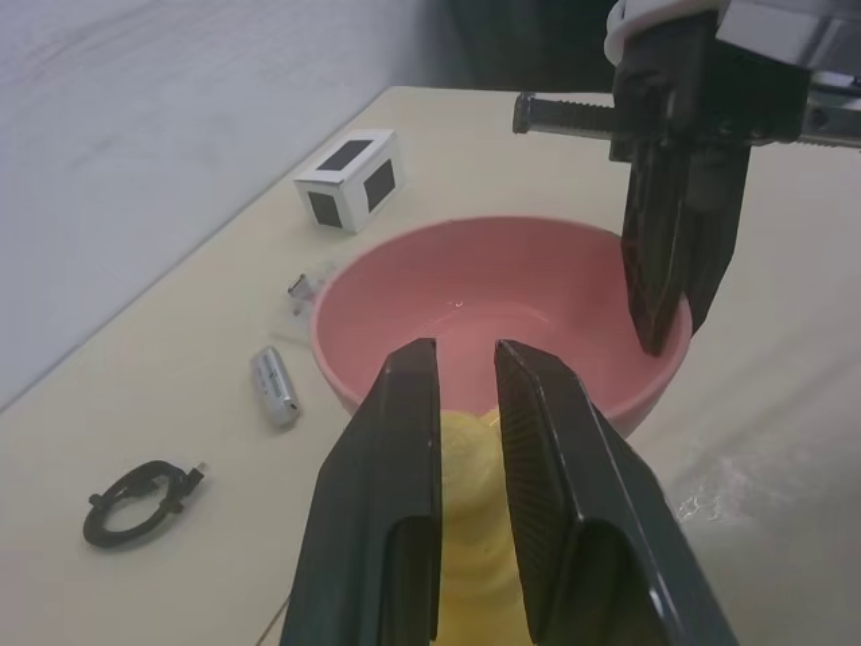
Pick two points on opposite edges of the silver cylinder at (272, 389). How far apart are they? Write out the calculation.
True size ~ 2.8 cm
Edges: (257, 395), (291, 382)
Apparent size = sqrt((291 - 257)**2 + (395 - 382)**2) = 36 px
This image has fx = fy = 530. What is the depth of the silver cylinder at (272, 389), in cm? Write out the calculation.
Distance = focal length * true size / apparent size = 530 * 2.8 / 36 = 41.2 cm
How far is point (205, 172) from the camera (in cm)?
62.1
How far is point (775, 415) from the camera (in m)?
0.306
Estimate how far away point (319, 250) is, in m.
0.545
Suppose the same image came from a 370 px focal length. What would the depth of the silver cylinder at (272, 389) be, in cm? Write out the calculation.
Distance = focal length * true size / apparent size = 370 * 2.8 / 36 = 28.8 cm
